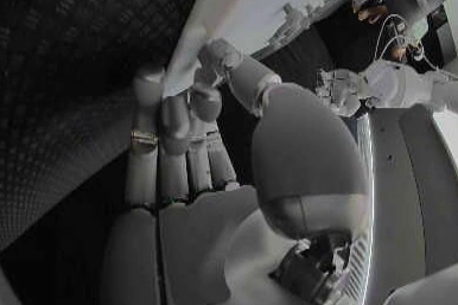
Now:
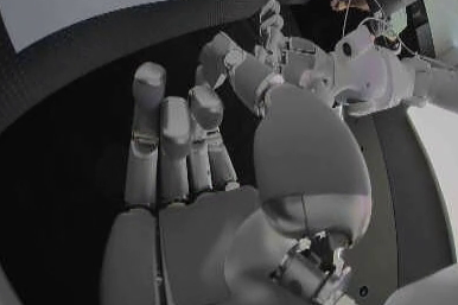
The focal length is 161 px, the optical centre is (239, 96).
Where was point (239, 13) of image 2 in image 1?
[283, 43]
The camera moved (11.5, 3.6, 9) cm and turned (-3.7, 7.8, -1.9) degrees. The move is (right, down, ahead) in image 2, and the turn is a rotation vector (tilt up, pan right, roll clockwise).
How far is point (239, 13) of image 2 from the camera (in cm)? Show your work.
Match in image 1: (283, 43)
Lens distortion: too large to triangulate
Depth ≈ 62.9 cm
